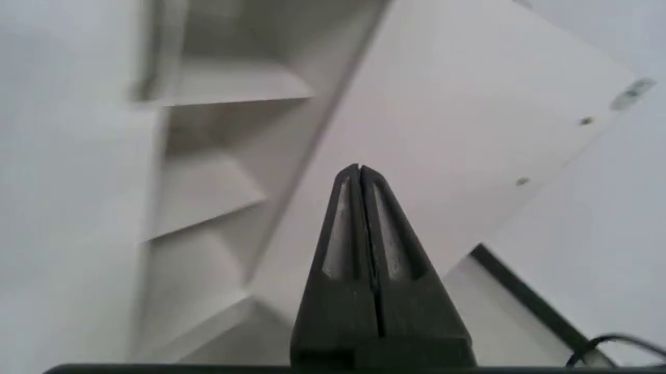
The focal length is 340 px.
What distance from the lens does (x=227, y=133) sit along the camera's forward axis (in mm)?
388

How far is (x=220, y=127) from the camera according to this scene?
1.259 feet

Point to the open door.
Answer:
(469, 124)
